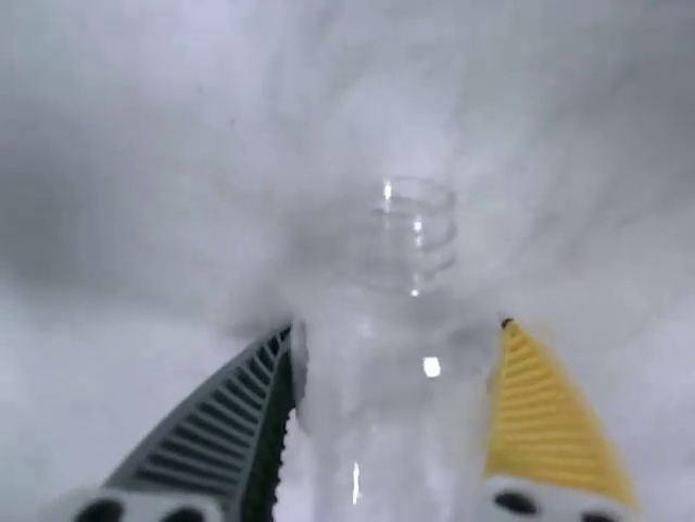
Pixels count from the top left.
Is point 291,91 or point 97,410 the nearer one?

point 291,91

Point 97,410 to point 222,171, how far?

9.3cm

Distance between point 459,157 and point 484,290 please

3.5cm

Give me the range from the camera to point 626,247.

11.1cm

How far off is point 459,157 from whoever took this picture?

10.2cm

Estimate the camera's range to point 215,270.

12.1cm

